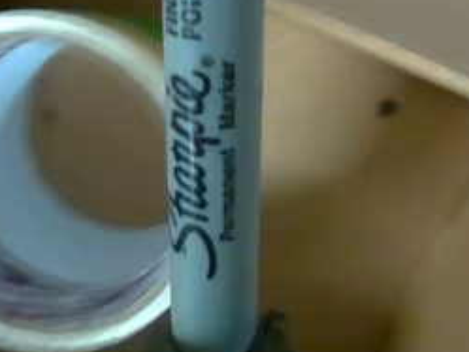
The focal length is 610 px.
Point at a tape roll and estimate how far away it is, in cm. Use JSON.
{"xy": [42, 279], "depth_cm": 18.1}
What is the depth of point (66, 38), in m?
0.15
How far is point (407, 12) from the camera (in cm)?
12.9
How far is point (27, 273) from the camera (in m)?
0.18
